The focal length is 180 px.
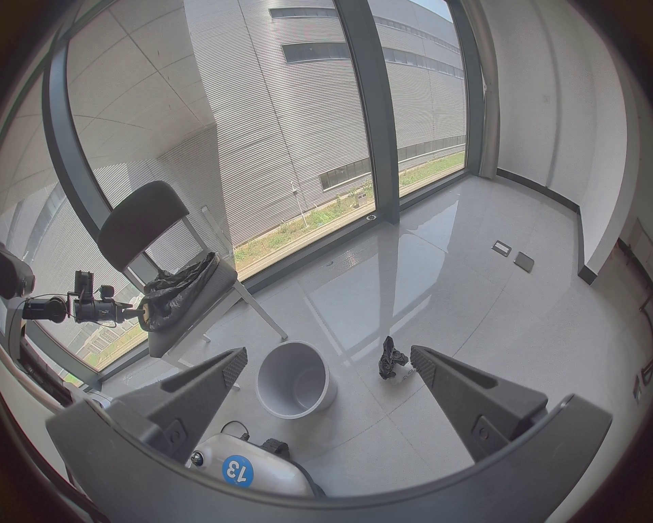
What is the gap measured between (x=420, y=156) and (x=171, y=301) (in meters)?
1.789

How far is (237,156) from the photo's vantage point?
0.707 metres

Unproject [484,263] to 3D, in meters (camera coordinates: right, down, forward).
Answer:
(0.891, 0.013, 0.771)

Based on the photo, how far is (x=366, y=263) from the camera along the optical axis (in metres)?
1.004

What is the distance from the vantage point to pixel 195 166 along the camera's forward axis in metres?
0.630

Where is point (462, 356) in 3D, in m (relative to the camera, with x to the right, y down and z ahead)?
(0.529, 0.370, 0.515)

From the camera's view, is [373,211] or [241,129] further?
[373,211]

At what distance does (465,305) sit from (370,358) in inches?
19.50

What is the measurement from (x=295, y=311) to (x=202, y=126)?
99.0cm

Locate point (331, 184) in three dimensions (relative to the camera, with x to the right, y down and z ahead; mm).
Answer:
(38, -465, 1016)

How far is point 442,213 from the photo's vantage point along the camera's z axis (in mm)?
1171

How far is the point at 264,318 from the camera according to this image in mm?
648

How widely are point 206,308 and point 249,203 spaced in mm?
608

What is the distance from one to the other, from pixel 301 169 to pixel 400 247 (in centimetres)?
73.8

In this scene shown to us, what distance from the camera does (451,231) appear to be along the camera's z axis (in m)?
1.014

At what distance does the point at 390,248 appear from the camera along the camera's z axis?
41.12 inches

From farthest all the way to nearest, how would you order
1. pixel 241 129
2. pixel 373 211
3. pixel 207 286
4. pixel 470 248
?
pixel 373 211 → pixel 470 248 → pixel 241 129 → pixel 207 286

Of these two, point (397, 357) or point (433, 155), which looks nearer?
point (397, 357)

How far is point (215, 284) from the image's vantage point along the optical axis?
1.562 feet

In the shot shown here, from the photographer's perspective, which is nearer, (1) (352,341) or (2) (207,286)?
(2) (207,286)

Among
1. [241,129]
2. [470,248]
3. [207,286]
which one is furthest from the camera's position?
[470,248]

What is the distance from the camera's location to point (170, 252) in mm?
718

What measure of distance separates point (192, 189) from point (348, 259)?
929mm
